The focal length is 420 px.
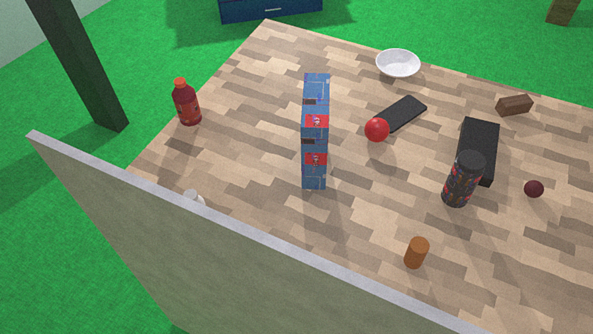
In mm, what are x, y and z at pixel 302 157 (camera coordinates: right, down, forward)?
(14, -21, 947)

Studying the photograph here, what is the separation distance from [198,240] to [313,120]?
33.4 cm

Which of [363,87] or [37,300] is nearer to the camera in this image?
[363,87]

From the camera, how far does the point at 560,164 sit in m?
1.077

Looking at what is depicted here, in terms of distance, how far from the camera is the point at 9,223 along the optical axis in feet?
6.598

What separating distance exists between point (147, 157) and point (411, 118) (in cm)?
72.4

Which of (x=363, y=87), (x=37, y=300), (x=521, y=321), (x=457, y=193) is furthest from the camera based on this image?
(x=37, y=300)

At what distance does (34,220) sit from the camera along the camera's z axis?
2.020 metres

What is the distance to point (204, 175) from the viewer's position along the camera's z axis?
3.537 ft

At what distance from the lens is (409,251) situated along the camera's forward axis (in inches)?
34.44

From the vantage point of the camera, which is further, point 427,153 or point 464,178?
point 427,153

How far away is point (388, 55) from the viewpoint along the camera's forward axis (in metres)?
1.335

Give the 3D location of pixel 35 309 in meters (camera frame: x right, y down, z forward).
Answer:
(-1.081, 0.591, 1.754)

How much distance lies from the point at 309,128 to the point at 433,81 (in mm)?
590

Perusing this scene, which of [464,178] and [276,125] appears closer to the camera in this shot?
[464,178]

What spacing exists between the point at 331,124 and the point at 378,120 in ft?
0.470

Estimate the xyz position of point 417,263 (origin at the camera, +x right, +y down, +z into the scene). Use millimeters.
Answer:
(253, 202, 888)

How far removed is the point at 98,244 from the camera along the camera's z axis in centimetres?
193.2

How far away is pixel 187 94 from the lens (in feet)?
3.639

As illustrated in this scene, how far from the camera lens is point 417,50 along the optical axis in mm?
2745

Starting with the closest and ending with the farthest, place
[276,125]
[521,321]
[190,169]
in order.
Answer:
[521,321]
[190,169]
[276,125]

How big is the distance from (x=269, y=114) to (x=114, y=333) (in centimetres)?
114.5
